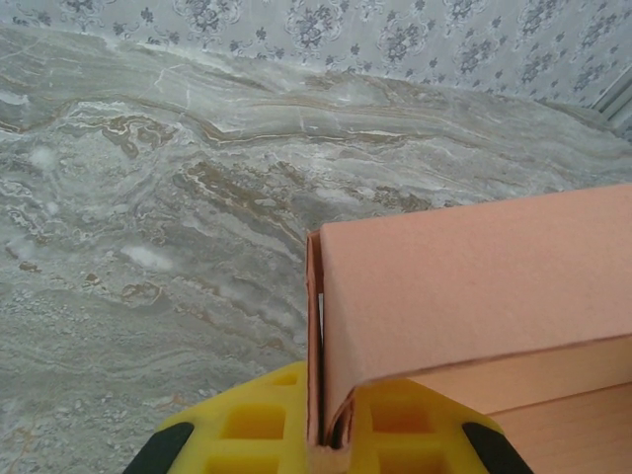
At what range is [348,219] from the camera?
0.321 m

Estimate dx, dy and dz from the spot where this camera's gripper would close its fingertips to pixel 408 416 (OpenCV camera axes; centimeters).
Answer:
(1.4, -0.3, -2.3)

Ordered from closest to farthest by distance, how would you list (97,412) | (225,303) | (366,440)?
(366,440) → (97,412) → (225,303)

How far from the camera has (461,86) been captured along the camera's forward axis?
559 millimetres

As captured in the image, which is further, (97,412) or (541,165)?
(541,165)

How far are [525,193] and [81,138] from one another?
1.400 ft

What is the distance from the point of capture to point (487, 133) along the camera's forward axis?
47.5cm

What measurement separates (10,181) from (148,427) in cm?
18.7

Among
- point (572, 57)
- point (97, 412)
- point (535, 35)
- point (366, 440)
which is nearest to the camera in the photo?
point (366, 440)

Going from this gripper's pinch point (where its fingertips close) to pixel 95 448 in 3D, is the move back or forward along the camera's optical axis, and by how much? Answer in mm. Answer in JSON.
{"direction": "forward", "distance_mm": 91}

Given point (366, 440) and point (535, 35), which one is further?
point (535, 35)

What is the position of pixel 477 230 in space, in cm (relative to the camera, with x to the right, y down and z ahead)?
(3.0, -0.1, 7.5)

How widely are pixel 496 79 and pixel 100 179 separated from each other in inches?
21.24

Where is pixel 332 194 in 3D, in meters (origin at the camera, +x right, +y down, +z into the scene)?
(0.010, -0.037, 0.333)

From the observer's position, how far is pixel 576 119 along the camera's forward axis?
579mm

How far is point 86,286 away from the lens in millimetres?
227

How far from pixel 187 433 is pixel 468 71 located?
59.2 cm

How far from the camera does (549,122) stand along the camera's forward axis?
544 millimetres

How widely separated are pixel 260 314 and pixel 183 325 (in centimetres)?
4.7

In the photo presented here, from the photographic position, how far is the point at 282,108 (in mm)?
384

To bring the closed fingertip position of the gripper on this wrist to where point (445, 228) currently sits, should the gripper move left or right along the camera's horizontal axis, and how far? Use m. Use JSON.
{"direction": "right", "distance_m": 0.023}

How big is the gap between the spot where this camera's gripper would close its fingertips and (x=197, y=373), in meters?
0.149

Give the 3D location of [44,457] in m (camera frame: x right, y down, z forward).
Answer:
(-0.127, 0.101, 0.177)

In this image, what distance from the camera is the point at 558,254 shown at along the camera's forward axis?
6.9 centimetres

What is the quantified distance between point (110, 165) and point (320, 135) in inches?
7.31

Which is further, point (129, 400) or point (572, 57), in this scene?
point (572, 57)

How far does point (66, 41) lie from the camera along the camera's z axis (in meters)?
0.348
